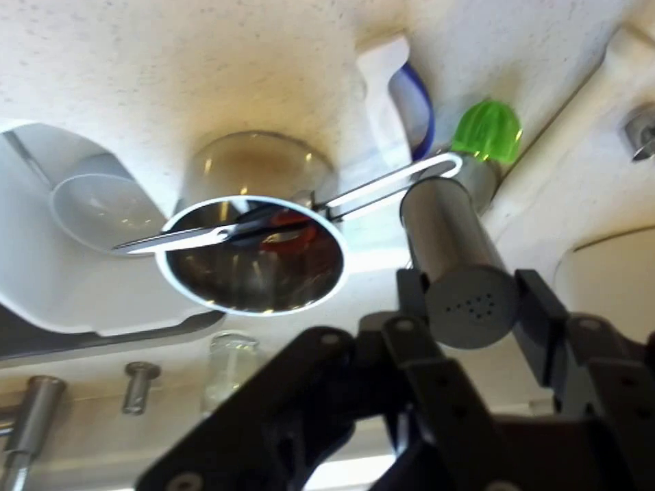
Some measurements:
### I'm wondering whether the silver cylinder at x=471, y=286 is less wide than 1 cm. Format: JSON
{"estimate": false}

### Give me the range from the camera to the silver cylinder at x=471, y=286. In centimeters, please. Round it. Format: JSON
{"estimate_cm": 15}

